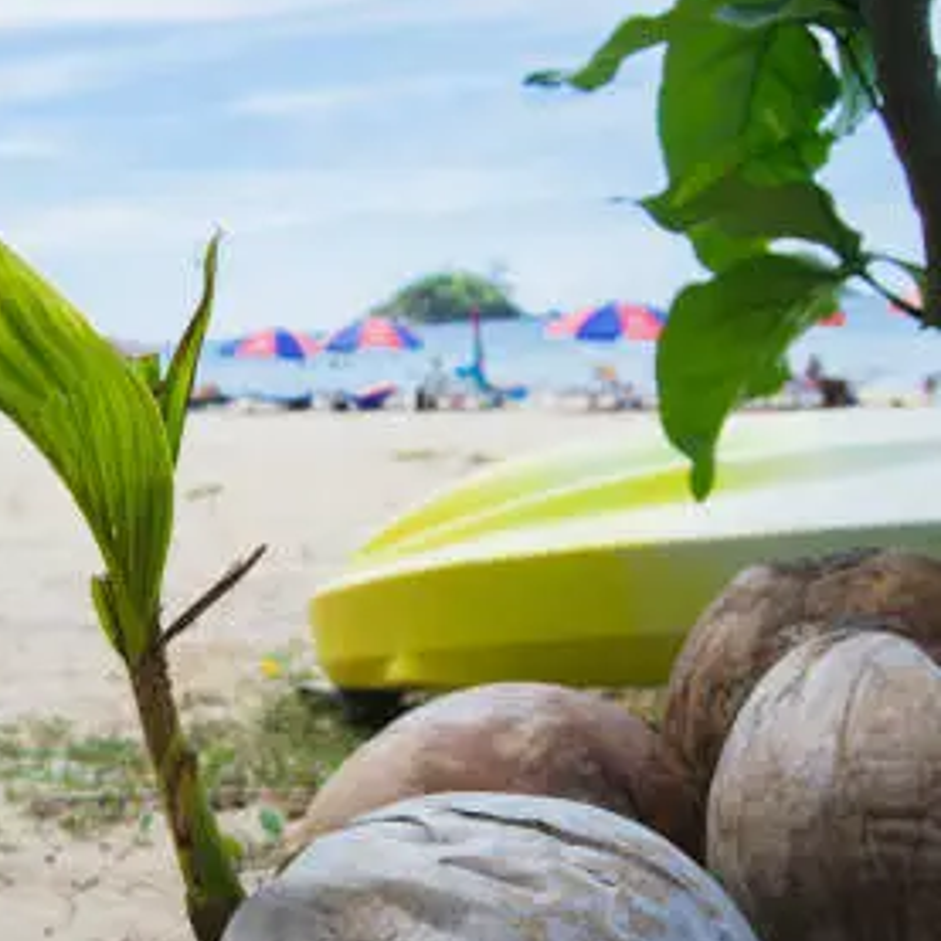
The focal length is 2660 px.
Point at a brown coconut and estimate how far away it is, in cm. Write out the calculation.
Location: (514, 759)
Opposite edges: (331, 776), (674, 759)
Span in the image = √((674 − 331)² + (776 − 759)²) = 343 px
True span ≈ 18.1 cm
Distance = focal length × true span ÷ span in the image = 2660 × 18.1 ÷ 343 = 140.4 cm
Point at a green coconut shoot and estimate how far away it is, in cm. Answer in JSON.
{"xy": [79, 446], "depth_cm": 104.2}
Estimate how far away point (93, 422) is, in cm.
103.5
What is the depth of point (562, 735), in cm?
139.4
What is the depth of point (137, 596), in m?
1.088
